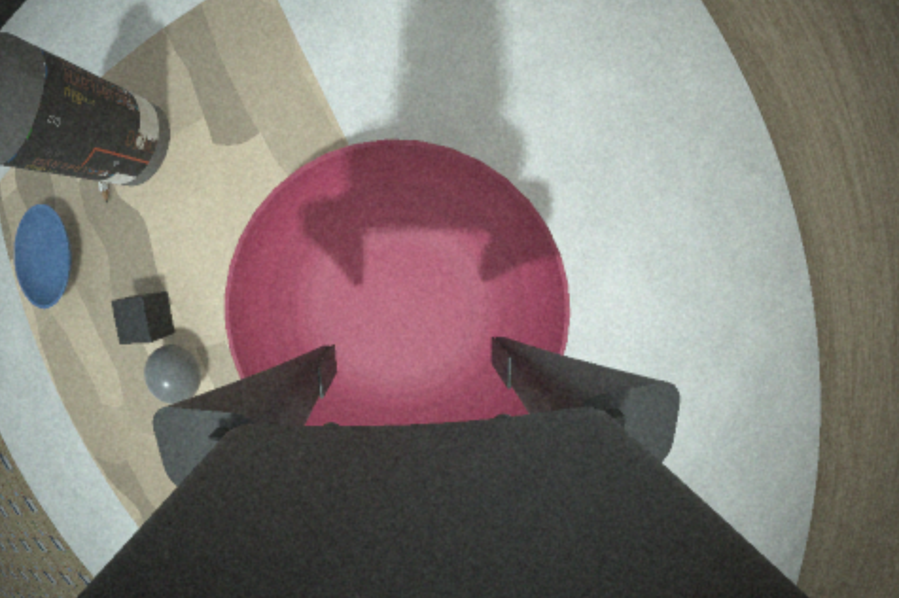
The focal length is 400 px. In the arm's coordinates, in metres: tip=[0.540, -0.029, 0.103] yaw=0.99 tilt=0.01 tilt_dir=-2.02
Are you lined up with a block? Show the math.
Block: at (142, 318)
Where the gripper would land: (413, 320)
Error right in the picture ~ -0.171 m
Error up in the picture ~ 0.007 m
Picture right, in the arm's axes = (cos(yaw), sin(yaw)) = (cos(0.99), sin(0.99)) = (0.549, 0.836)
Picture up, in the arm's axes = (-sin(yaw), cos(yaw)) = (-0.836, 0.549)
Move = error right * picture right + error up * picture up = -0.171 * (0.549, 0.836) + 0.007 * (-0.836, 0.549) = (-0.100, -0.139) m
Target = tip + move = (0.540, -0.029) + (-0.100, -0.139) = (0.440, -0.168) m
Length of the move = sqrt((-0.100)**2 + (-0.139)**2) = 0.171 m
Lined up (within 0.02 m)? 0.171 >= 0.02, so no
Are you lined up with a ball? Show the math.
Ball: at (173, 373)
Where the gripper would land: (413, 320)
Error right in the picture ~ -0.148 m
Error up in the picture ~ -0.026 m
Picture right, in the arm's axes = (cos(yaw), sin(yaw)) = (cos(0.99), sin(0.99)) = (0.549, 0.836)
Picture up, in the arm's axes = (-sin(yaw), cos(yaw)) = (-0.836, 0.549)
Move = error right * picture right + error up * picture up = -0.148 * (0.549, 0.836) + (-0.026) * (-0.836, 0.549) = (-0.060, -0.138) m
Target = tip + move = (0.540, -0.029) + (-0.060, -0.138) = (0.480, -0.167) m
Length of the move = sqrt((-0.060)**2 + (-0.138)**2) = 0.150 m
Lined up (within 0.02 m)? 0.150 >= 0.02, so no
